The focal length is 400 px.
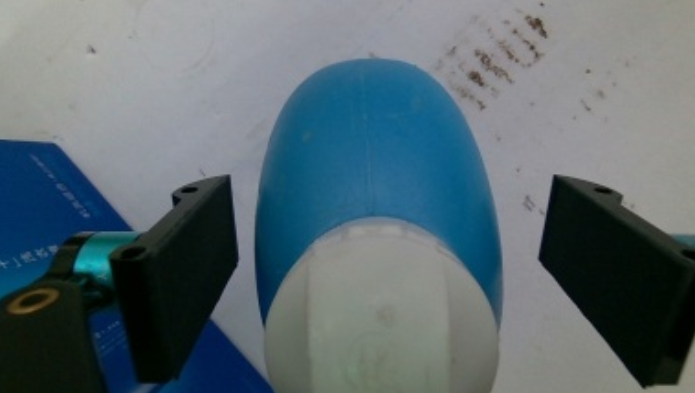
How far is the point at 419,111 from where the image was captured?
3.48 inches

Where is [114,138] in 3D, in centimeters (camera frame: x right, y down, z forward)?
(-14.6, -3.6, 24.9)

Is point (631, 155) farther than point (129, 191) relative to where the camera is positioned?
No

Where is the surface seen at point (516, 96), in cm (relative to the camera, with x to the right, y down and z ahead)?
(9.9, -5.9, 23.0)

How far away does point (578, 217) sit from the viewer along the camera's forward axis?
92 millimetres

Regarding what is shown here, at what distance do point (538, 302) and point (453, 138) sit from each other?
0.642 feet

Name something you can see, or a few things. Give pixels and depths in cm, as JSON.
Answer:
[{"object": "bottle", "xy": [378, 153], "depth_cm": 8.1}]

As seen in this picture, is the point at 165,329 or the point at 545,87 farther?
the point at 545,87

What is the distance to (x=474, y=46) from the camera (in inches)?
9.01

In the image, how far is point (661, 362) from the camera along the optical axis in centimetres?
7.0

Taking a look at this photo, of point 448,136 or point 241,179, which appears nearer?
point 448,136

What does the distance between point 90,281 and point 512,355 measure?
24.3 centimetres

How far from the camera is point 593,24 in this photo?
223mm

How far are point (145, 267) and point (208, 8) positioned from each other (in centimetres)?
21.5

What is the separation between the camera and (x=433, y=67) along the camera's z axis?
232mm

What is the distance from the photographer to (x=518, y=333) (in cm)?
24.5

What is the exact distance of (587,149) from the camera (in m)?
0.231

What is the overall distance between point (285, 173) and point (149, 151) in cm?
19.6
